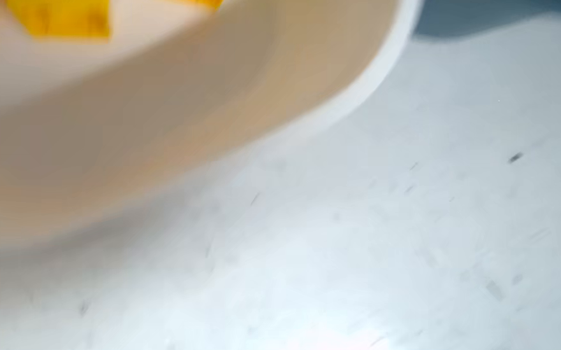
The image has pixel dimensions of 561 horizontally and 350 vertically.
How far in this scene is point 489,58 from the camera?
21.2 cm

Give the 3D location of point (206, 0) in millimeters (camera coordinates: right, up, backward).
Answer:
(-29, 63, -162)

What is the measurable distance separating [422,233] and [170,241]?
104 mm

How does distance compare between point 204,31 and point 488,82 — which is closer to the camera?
point 204,31

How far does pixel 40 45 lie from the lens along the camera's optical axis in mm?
144

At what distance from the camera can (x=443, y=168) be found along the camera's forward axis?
0.668 ft

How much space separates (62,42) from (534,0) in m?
0.147

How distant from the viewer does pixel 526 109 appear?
0.217 m

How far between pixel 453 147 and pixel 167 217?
0.122 metres

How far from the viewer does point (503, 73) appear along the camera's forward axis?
214 millimetres

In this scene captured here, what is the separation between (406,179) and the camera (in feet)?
0.649

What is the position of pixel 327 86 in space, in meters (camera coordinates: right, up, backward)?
(0.011, 0.022, -0.120)

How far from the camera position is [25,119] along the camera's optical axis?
0.465 feet

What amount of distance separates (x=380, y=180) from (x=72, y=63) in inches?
5.17

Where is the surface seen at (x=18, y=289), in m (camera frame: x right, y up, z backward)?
(-0.097, -0.041, -0.143)

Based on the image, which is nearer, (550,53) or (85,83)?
(85,83)

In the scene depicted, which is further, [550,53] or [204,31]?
[550,53]

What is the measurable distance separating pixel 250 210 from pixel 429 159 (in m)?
0.078

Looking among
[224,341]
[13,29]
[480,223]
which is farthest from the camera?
[480,223]

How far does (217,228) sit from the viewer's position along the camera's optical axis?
0.558 ft

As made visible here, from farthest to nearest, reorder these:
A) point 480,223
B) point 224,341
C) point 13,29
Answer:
1. point 480,223
2. point 224,341
3. point 13,29

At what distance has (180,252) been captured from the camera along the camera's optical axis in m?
0.165
